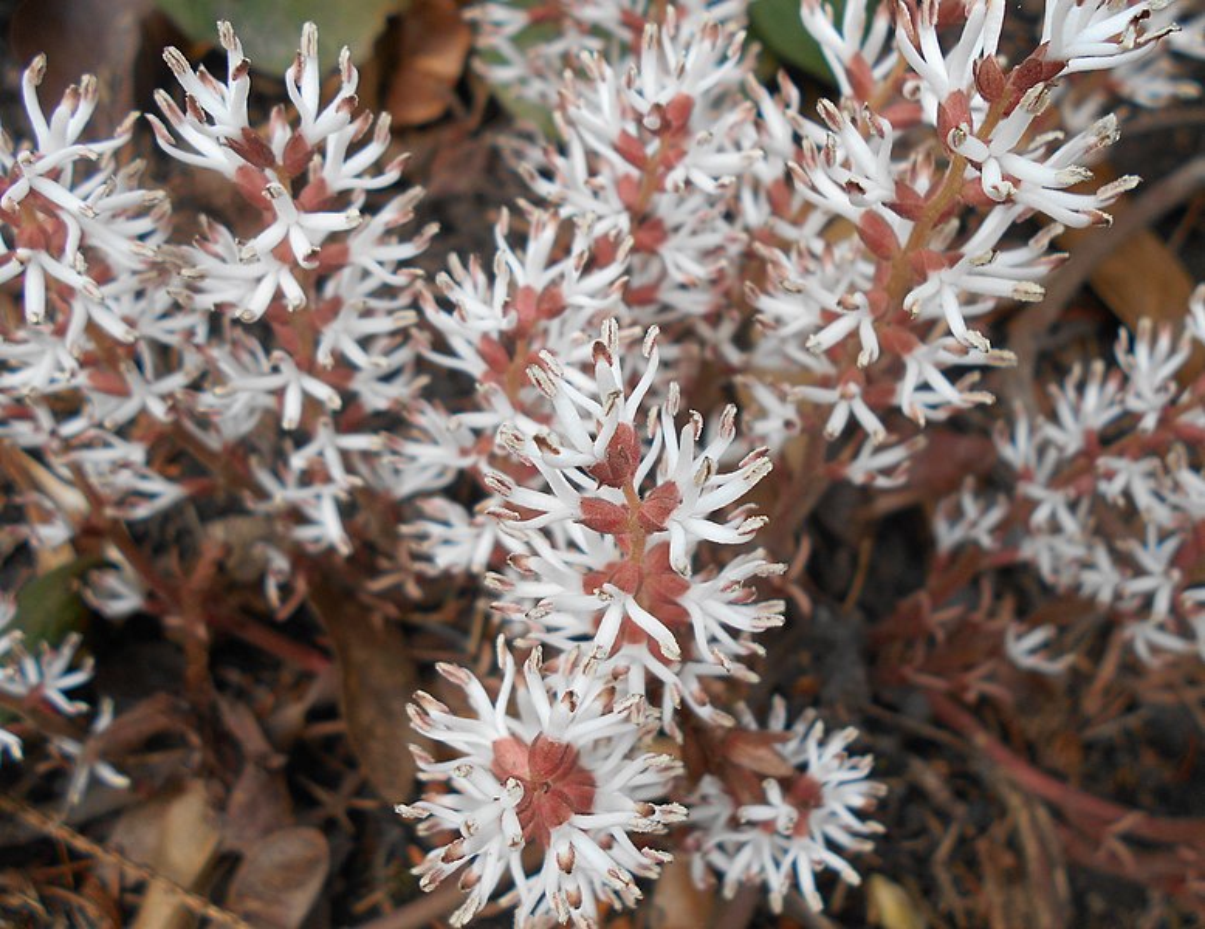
Given the clump of white flowers seen at (784, 810) and the green leaf seen at (53, 603), the farther one from the lens is the green leaf.
The range from the camera to the white flower seen at (541, 791) is 23.2 cm.
The scene depth at the fallen leaf seen at (370, 689) is 31.5 cm.
From the image, the width of the pinkish flower center seen at (544, 782) is estimated at 1.3 cm.
